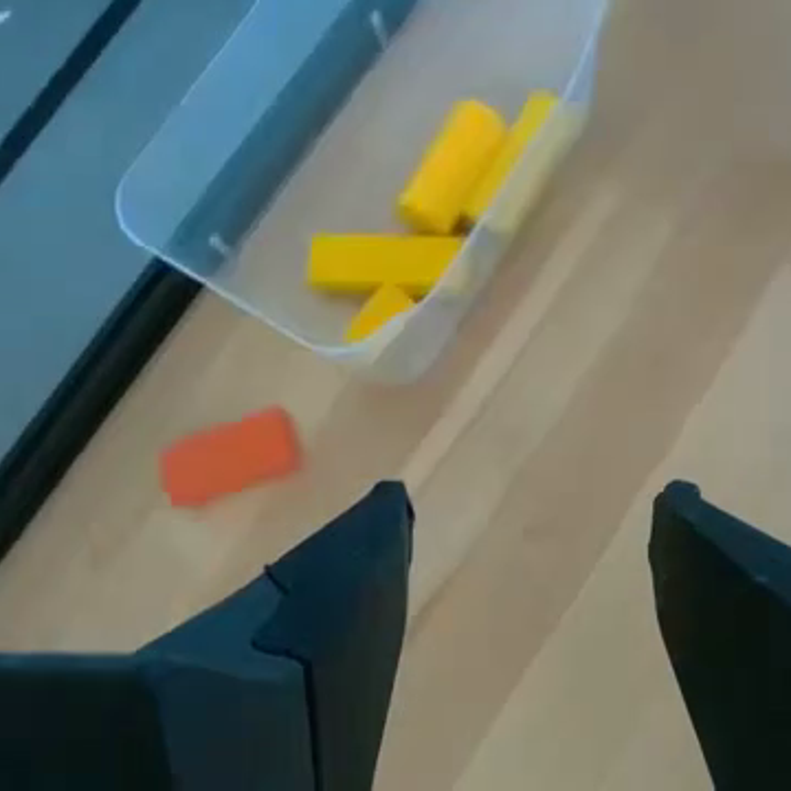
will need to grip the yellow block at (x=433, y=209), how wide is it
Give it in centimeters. 2.8
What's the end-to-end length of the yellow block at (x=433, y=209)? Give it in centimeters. 6.7
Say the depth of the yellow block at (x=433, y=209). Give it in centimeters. 32.9
